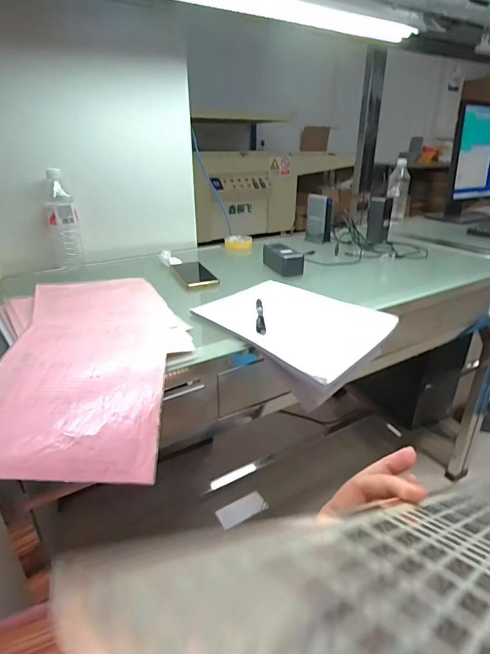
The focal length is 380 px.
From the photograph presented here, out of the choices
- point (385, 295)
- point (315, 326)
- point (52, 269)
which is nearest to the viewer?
point (315, 326)

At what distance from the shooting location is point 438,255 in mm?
1532

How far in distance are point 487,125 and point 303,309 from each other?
121.1 cm

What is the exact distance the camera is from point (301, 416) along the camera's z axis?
142.1 cm

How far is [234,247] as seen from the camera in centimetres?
116.4

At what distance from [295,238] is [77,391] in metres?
0.88

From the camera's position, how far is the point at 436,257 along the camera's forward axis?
1.53 metres

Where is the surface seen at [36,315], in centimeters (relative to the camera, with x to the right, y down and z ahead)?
(-34.3, -1.9, 63.2)

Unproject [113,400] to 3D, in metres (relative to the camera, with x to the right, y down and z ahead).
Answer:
(-0.167, 0.093, 0.486)

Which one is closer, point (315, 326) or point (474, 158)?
point (315, 326)

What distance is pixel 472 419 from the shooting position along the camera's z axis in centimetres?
119.4

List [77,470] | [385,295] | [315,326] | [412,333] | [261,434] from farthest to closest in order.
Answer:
[385,295] → [261,434] → [412,333] → [315,326] → [77,470]

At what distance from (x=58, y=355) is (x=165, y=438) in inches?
7.40

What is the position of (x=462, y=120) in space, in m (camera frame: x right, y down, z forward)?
(0.714, -0.678, 1.263)

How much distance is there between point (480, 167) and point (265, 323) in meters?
1.26

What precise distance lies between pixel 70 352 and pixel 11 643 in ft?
1.23

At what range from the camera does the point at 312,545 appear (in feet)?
0.58

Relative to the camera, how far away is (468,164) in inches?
53.37

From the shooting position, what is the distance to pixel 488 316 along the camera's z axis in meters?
0.96

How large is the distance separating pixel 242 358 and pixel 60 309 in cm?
32.0

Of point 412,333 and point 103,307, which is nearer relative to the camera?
point 103,307

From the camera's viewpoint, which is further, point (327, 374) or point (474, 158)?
point (474, 158)

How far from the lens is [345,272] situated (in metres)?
1.35
